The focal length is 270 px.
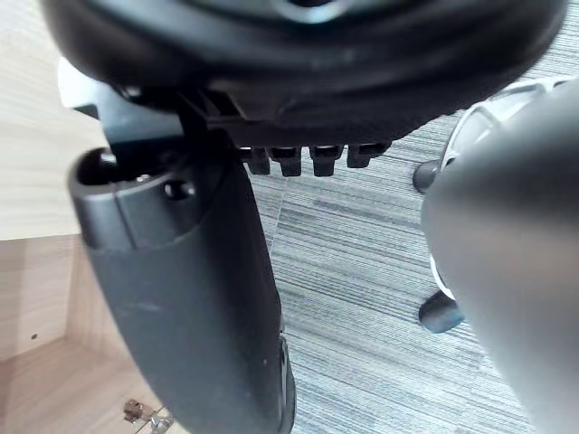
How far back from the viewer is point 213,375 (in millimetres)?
63

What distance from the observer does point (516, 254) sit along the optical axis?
0.109 meters

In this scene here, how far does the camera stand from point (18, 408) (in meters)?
0.448

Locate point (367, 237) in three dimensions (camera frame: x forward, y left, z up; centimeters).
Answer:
(55.9, -14.9, -3.6)

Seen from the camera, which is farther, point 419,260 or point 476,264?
point 419,260

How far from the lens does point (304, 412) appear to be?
61.6 centimetres

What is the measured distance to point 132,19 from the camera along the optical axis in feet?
0.118

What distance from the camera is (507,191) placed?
119 mm

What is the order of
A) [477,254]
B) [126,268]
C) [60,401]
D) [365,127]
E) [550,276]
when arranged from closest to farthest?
[126,268] → [365,127] → [550,276] → [477,254] → [60,401]

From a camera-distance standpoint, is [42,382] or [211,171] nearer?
[211,171]

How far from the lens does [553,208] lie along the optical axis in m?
0.096

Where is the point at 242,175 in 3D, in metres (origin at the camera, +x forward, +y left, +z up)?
(0.067, 0.013, 0.011)

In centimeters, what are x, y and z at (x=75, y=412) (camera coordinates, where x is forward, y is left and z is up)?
(48.2, 39.7, -34.9)

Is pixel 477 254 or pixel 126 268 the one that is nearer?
pixel 126 268

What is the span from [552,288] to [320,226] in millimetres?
486

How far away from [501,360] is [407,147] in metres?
0.472

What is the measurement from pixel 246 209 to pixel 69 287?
29.99 inches

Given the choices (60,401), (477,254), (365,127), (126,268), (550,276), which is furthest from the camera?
(60,401)

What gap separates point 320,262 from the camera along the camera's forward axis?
0.584 m

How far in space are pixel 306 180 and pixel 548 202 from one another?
0.490 metres

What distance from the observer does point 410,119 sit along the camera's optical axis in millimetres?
62

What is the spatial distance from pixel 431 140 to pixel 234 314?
0.560m

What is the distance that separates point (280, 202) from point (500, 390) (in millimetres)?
571
